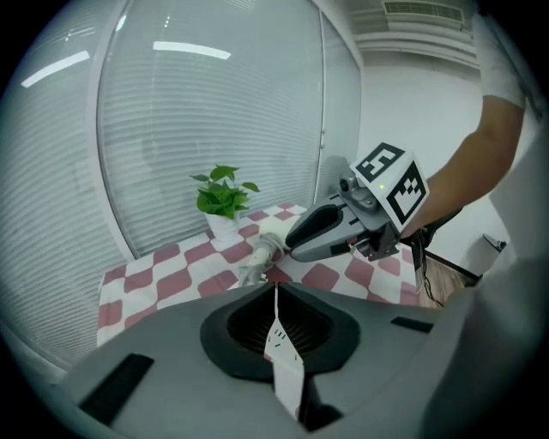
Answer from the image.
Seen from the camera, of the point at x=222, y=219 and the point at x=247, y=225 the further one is the point at x=247, y=225.
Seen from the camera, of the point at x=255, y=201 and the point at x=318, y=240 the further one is the point at x=255, y=201.
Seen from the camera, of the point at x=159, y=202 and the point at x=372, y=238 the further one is the point at x=159, y=202.
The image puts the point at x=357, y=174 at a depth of 14.0 cm.
